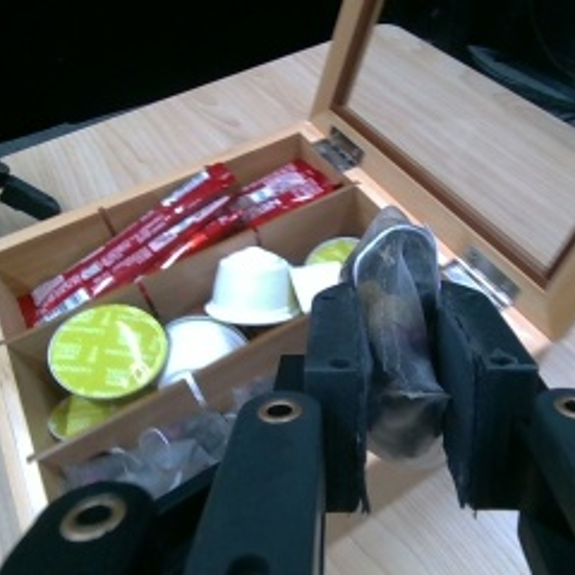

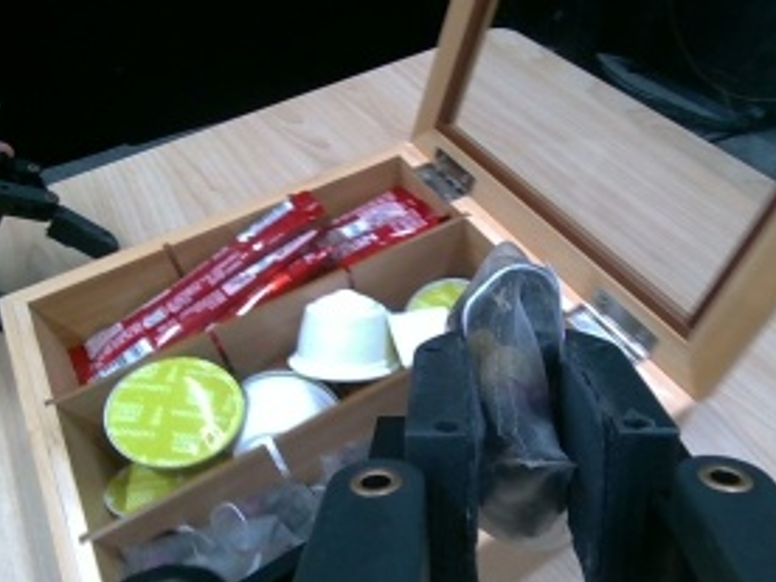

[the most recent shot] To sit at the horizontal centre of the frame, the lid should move right.
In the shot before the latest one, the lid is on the left.
